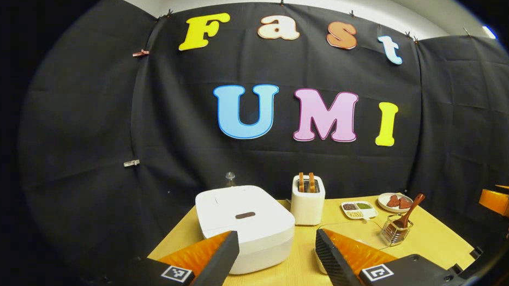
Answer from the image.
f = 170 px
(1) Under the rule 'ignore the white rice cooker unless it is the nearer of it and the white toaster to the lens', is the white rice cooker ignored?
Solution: no
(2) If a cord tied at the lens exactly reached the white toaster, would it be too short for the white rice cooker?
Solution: no
